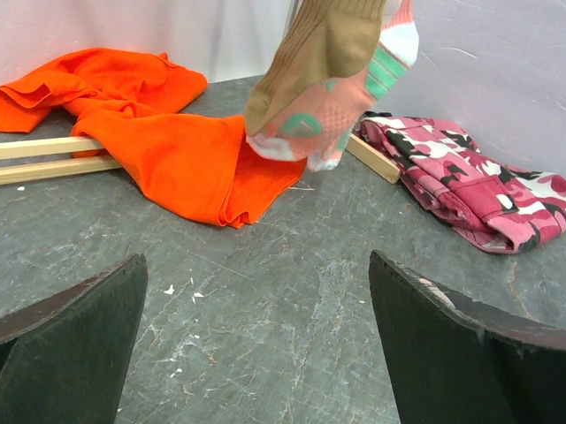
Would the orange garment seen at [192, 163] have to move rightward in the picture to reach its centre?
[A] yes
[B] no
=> A
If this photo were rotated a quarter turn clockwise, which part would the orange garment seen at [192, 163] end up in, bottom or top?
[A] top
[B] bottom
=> A
